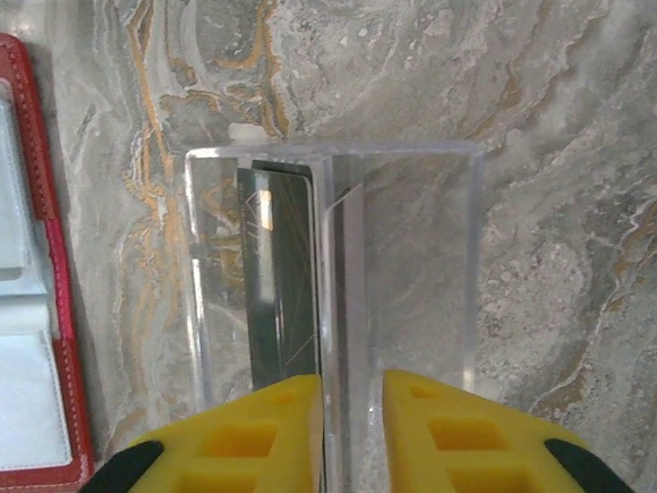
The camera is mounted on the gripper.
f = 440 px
Input: how far do the fingers have to go forward to get to the card holder near (x=35, y=433)
Output: Approx. 4.1 cm.
Input: Are you pointing at the card holder near (x=35, y=433) closely enough that the miss is under 5 cm? Reply YES or NO.
Output: NO.
